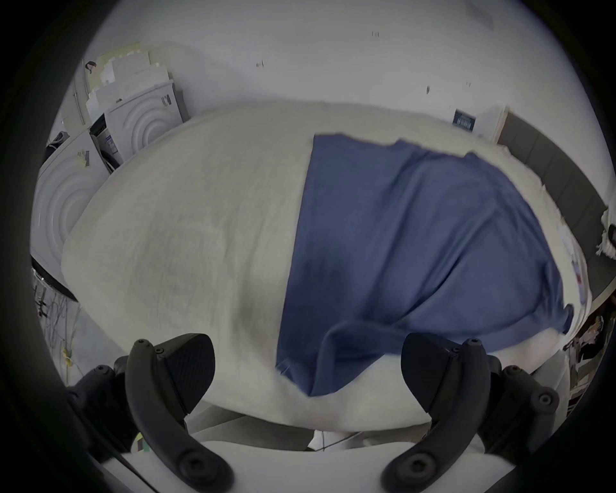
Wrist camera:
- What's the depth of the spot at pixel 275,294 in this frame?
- 17.2 cm
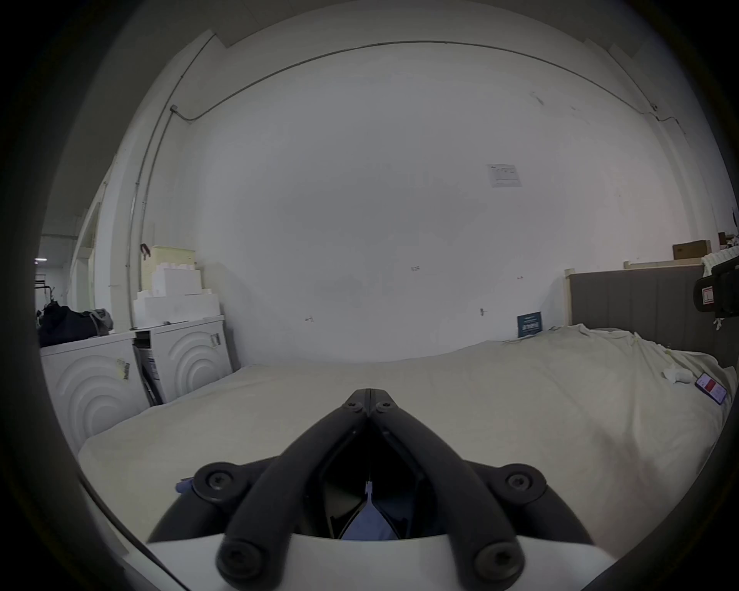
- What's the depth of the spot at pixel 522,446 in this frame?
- 31.0 cm
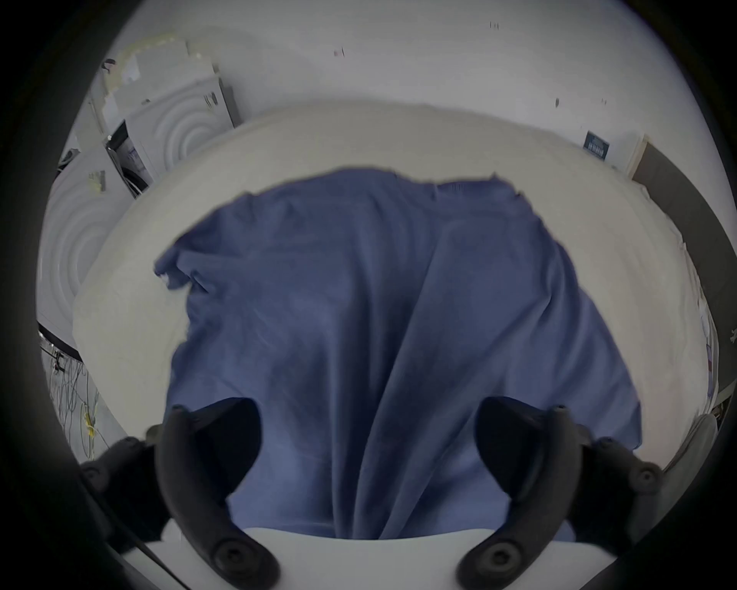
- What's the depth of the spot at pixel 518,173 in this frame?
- 26.4 cm
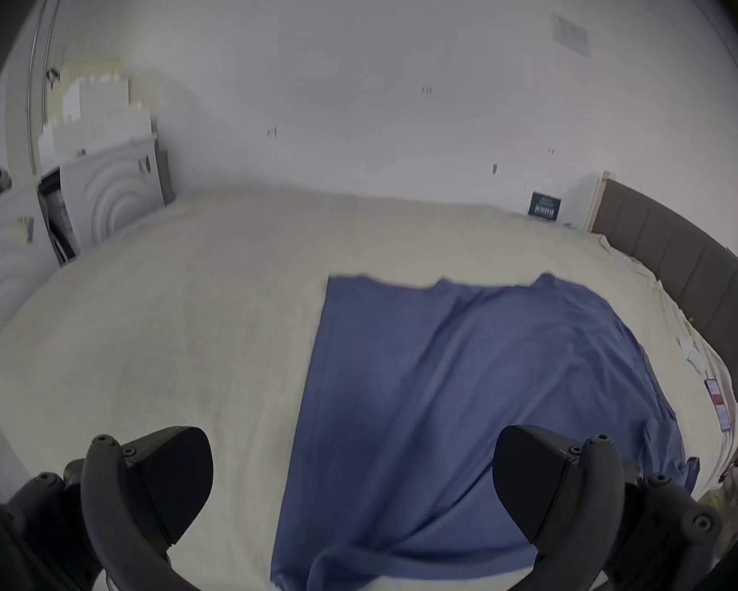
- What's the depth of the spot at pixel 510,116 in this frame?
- 85.7 cm
